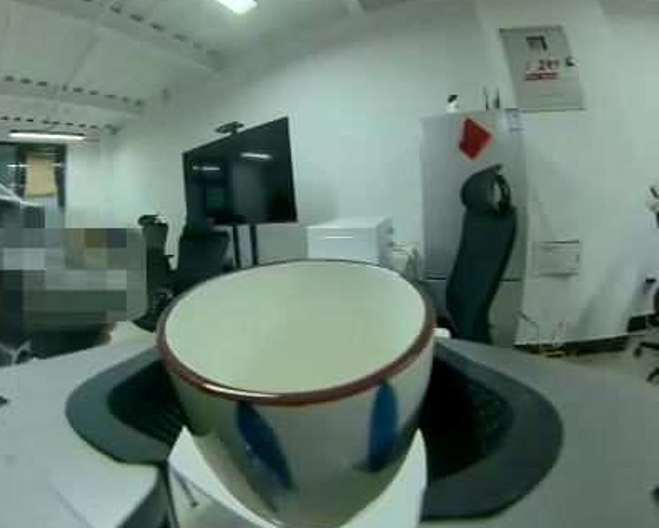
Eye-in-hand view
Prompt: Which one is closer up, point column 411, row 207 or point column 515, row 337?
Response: Point column 515, row 337 is closer.

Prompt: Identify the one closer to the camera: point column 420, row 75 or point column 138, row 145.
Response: Point column 420, row 75 is in front.

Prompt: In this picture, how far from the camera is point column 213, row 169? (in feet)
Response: About 5.8 feet.

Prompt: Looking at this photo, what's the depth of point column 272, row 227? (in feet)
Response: It's 7.3 feet away.

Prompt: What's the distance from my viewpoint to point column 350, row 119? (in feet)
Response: Maybe 5.7 feet.

